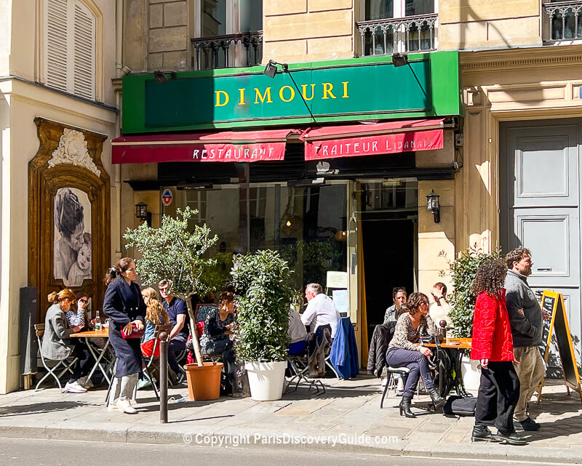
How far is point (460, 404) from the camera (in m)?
8.367
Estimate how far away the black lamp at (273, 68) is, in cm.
1164.8
